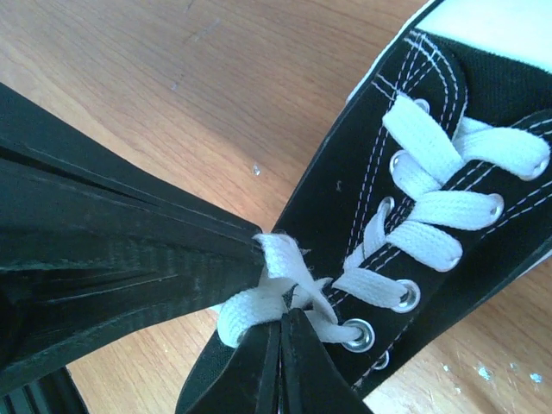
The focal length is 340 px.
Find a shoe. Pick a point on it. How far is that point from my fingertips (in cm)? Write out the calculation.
Where the fingertips would meet: at (280, 326), depth ≈ 9.5 cm
Shoe: at (418, 209), depth ≈ 9.4 cm
Forward = object depth − fingertip depth = 9.4 − 9.5 = -0.1 cm
Right of the fingertips ≈ 3.9 cm
Down from the fingertips ≈ -3.3 cm
Total distance = √(forward² + right² + down²) = √((-0.1)² + 3.9² + (-3.3)²) = 5.1 cm
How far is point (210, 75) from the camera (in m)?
0.21
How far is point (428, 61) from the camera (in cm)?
10.8
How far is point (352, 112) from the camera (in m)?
0.13
